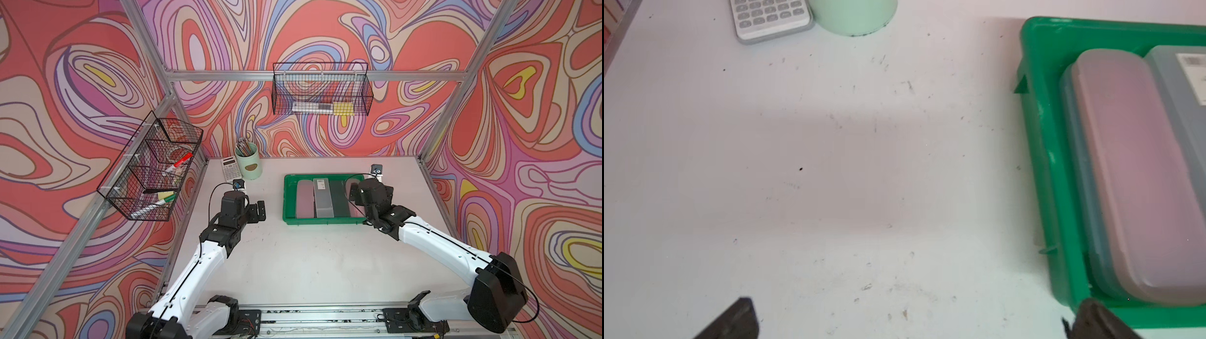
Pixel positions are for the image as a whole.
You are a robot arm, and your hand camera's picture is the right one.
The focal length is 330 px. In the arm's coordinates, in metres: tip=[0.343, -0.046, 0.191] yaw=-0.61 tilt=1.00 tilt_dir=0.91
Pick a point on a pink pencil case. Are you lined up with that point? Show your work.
Pink pencil case: pixel (1143, 168)
Going straight down, the gripper lands at: (894, 329)
Offset right in the picture ≈ 0.207 m
Offset up in the picture ≈ 0.112 m
Picture right, in the arm's axes = (cos(yaw), sin(yaw)) = (cos(-0.61), sin(-0.61)) = (0.820, -0.573)
Picture up, in the arm's axes = (-sin(yaw), cos(yaw)) = (0.573, 0.820)
Move = offset right · picture right + offset up · picture up = 0.207 · (0.820, -0.573) + 0.112 · (0.573, 0.820) = (0.234, -0.027) m
New position = tip + move = (0.343, -0.046) + (0.234, -0.027) = (0.577, -0.073) m
Distance to move = √(0.234² + (-0.027)²) = 0.236 m
Lined up (within 0.02 m)? 0.236 ≥ 0.02, so no
